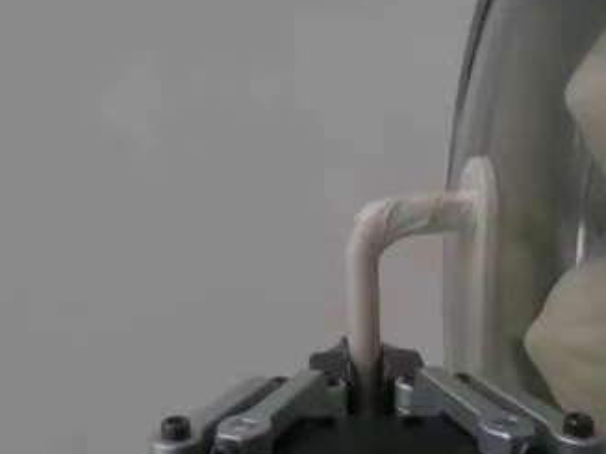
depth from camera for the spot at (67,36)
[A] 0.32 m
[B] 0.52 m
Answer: [B]
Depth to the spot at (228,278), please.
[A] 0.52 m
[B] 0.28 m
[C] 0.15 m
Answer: [A]
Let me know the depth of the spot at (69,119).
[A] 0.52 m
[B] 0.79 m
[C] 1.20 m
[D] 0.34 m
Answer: [A]
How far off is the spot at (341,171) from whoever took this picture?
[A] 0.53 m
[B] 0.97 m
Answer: [A]
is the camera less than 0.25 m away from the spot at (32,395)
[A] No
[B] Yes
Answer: [A]
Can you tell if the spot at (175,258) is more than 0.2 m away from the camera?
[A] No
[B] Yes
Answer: [B]
